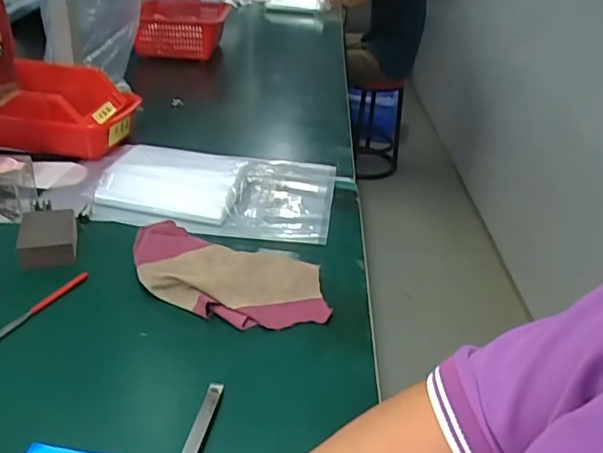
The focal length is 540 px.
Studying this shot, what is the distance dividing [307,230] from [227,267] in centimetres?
14.9

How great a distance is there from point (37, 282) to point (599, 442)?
0.47 metres

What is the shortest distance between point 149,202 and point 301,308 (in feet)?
0.78

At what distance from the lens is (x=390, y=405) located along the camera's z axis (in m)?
0.34

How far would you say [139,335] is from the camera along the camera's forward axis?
449 millimetres

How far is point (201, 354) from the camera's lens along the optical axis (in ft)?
1.43

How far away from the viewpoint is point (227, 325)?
0.46 meters

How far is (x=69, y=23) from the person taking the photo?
0.83 meters

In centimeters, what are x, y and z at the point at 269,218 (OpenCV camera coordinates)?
(-3.7, -0.9, 61.9)

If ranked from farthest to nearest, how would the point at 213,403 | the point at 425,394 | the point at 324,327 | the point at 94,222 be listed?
1. the point at 94,222
2. the point at 324,327
3. the point at 213,403
4. the point at 425,394

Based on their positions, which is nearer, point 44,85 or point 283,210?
point 283,210

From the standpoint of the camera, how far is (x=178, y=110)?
3.340 ft

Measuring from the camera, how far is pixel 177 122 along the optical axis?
40.87 inches

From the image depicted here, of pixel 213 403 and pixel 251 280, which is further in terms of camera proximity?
pixel 251 280

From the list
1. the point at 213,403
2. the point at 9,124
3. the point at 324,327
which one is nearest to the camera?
the point at 213,403

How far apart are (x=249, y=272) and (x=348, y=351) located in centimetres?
11.2

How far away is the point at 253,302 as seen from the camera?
0.47 m

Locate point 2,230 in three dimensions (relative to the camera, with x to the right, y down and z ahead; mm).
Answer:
(-316, 4, 562)

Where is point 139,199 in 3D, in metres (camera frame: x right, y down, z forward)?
(-0.184, -0.030, 0.609)

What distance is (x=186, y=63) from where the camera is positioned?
1.31 m

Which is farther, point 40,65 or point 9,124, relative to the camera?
point 40,65

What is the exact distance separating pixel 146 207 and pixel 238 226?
111 mm

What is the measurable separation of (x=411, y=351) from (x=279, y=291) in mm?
1561
